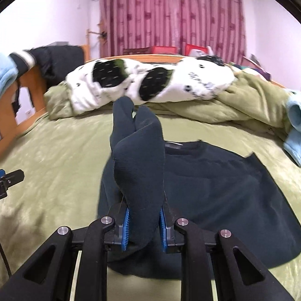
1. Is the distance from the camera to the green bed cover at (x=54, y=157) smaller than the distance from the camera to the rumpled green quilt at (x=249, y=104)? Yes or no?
Yes.
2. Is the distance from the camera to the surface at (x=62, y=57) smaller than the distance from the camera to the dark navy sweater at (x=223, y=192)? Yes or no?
No.
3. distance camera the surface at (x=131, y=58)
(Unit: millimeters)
817 mm.
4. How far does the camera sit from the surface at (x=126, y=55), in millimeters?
816 mm.
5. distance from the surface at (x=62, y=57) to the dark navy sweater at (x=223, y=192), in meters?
0.926 m.
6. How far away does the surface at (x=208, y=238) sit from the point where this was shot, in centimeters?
6.7 cm.
